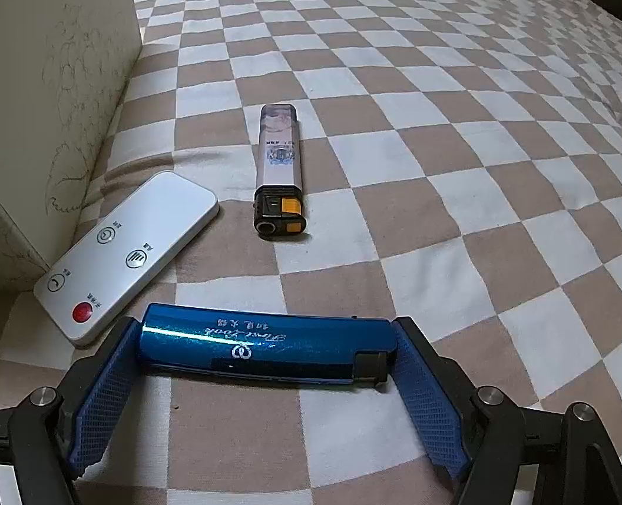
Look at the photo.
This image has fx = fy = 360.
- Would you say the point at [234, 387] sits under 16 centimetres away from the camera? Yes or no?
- Yes
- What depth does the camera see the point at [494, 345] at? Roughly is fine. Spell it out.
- Eleven centimetres
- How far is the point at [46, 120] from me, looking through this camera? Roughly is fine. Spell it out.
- Eleven centimetres
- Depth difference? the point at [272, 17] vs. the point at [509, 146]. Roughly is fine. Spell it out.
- Eleven centimetres
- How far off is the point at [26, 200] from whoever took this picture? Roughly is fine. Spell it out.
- Ten centimetres
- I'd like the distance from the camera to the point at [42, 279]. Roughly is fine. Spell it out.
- Twelve centimetres
